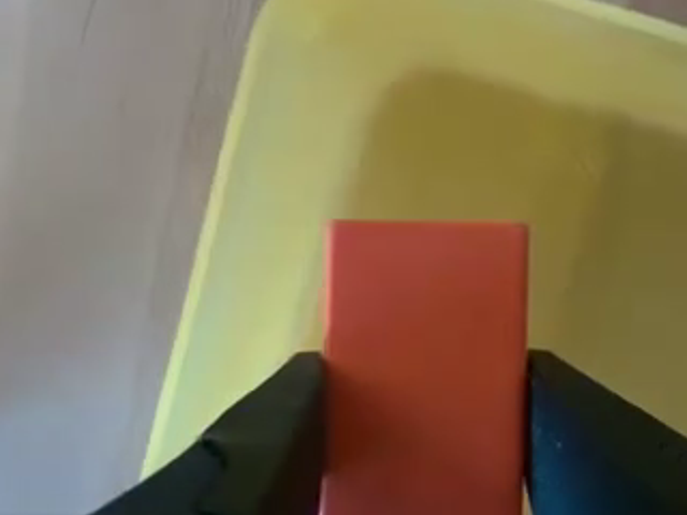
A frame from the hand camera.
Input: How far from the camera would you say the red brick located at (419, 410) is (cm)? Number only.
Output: 9.8
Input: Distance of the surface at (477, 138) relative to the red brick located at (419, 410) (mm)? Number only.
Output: 85
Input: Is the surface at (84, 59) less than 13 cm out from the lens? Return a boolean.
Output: false
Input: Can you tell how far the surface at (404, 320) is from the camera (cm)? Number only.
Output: 10.0
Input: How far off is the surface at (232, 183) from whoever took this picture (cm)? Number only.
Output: 17.7
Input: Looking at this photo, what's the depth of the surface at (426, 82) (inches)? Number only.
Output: 6.4
